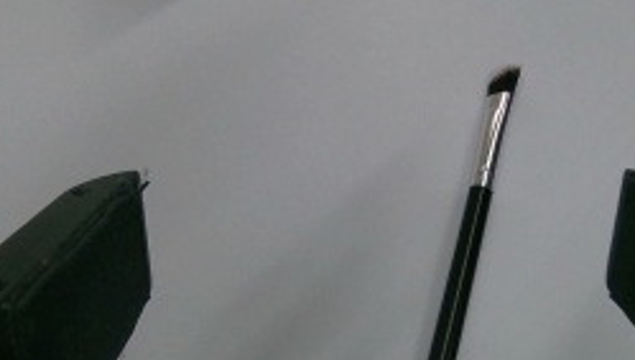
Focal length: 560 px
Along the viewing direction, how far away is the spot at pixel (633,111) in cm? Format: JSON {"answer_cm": 19.8}
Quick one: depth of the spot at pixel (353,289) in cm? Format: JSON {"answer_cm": 16.6}
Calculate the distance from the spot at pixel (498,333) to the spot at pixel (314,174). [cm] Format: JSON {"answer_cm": 7.4}
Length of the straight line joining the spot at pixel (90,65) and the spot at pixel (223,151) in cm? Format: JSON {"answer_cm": 6.5}
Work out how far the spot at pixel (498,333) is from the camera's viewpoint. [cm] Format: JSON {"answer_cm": 16.0}
